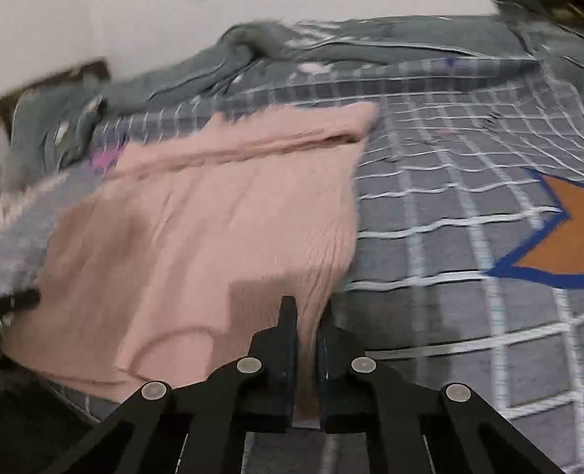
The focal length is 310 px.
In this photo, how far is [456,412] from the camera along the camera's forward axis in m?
0.06

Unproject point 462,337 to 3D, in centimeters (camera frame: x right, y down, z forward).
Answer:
(8.4, 5.1, 12.9)

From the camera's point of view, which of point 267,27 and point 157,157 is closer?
point 157,157

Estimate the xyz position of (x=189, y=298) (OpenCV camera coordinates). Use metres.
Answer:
(-0.063, 0.038, 0.179)

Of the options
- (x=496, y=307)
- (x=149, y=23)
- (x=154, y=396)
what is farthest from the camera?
(x=149, y=23)

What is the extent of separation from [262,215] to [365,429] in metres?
0.17

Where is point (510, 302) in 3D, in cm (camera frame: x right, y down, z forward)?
(11.3, 3.5, 12.8)

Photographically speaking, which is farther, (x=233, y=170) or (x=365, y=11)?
(x=365, y=11)

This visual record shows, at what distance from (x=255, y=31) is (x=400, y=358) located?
658 millimetres

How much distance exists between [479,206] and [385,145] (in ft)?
0.50

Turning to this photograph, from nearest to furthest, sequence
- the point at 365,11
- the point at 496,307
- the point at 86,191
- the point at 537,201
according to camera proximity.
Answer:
the point at 496,307
the point at 537,201
the point at 86,191
the point at 365,11

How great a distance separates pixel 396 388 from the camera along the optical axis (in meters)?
0.07

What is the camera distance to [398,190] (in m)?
0.21

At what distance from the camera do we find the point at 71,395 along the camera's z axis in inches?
5.97

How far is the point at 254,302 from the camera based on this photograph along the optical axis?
6.27 inches

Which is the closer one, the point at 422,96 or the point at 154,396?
the point at 154,396

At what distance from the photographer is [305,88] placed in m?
0.53

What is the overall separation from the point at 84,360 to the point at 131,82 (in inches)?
32.45

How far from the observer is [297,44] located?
1.836 feet

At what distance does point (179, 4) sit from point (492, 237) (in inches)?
48.36

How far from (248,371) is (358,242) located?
12.2 cm

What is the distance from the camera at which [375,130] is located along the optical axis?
0.36 m

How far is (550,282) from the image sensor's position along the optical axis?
12.2cm
